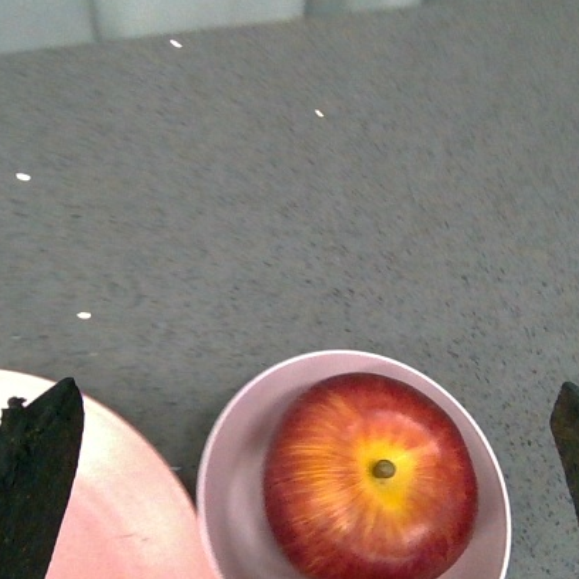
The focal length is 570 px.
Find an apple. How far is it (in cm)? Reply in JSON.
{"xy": [368, 473], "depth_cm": 19.3}
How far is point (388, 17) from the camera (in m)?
0.478
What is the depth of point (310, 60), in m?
0.433
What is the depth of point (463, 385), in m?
0.297
